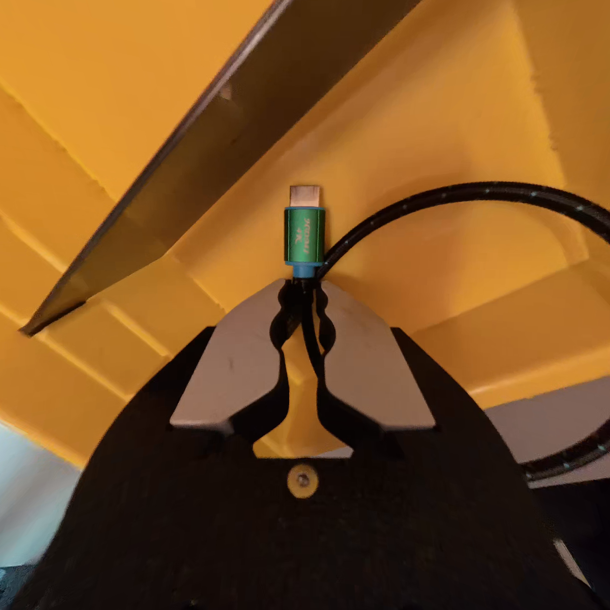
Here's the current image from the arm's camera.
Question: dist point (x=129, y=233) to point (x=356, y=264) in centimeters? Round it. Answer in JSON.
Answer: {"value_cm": 10}

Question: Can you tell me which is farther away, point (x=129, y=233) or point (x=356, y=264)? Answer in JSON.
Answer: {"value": "point (x=356, y=264)"}

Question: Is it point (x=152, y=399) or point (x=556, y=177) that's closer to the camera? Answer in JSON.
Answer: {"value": "point (x=152, y=399)"}

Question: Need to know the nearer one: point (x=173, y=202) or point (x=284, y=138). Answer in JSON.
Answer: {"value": "point (x=173, y=202)"}

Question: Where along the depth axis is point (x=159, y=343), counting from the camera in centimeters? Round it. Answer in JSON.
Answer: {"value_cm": 13}

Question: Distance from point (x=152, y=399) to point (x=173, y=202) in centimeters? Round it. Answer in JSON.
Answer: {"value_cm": 6}

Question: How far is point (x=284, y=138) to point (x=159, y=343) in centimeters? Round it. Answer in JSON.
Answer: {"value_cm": 12}

